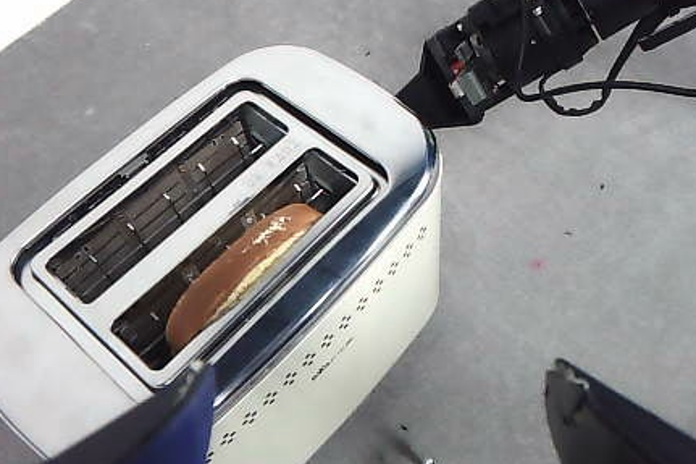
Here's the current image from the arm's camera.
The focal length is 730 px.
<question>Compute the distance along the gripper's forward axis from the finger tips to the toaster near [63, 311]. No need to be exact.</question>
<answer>~21 centimetres.</answer>
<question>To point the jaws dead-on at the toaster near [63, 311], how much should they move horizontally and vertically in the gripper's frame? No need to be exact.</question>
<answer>Left 15 centimetres, down 9 centimetres.</answer>
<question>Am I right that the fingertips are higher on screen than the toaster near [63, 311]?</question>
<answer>No.</answer>
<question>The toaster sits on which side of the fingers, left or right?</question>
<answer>Left.</answer>
